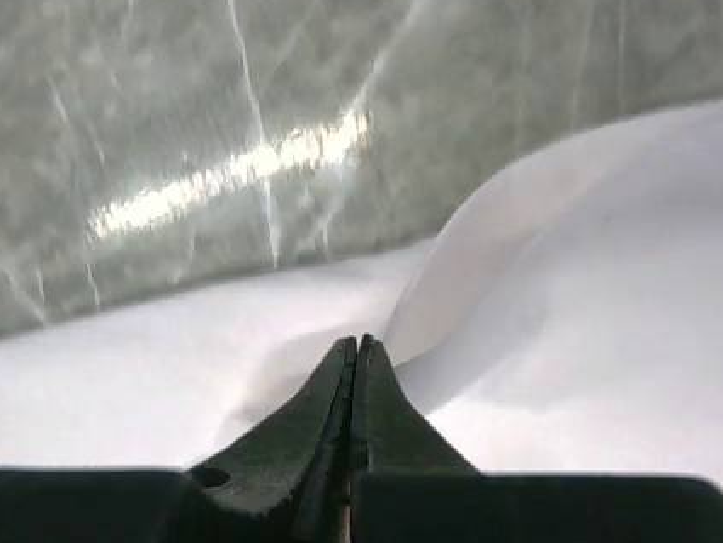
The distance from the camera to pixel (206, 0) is 226 mm.
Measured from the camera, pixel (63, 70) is 245 mm away.
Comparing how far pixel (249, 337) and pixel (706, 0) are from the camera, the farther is pixel (249, 337).
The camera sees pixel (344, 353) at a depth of 136 mm.
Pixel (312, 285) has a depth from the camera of 243 mm.
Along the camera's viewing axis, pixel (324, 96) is 225 mm out.
